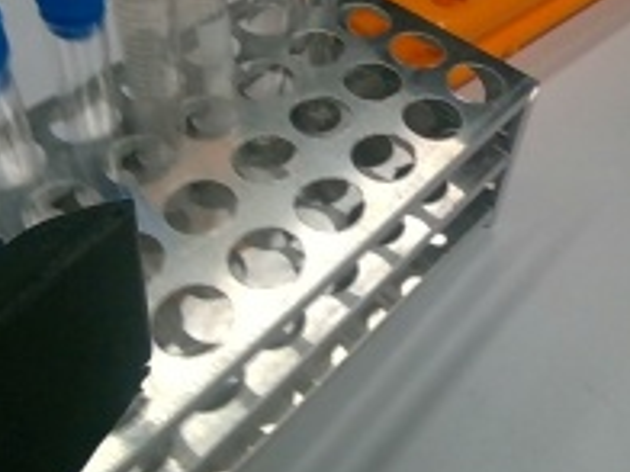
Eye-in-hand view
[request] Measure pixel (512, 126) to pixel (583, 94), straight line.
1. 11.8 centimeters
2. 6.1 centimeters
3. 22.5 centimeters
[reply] 1
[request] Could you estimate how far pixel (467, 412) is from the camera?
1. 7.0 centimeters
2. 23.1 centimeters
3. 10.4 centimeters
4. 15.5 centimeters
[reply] 2
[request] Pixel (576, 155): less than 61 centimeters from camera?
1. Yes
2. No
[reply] 1
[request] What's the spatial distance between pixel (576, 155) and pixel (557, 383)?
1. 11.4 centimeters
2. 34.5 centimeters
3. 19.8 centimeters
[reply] 1
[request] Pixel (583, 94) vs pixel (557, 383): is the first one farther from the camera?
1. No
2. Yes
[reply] 2
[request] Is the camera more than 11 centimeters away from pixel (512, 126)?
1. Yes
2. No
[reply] 1
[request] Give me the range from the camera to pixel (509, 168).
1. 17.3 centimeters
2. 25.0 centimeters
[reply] 2
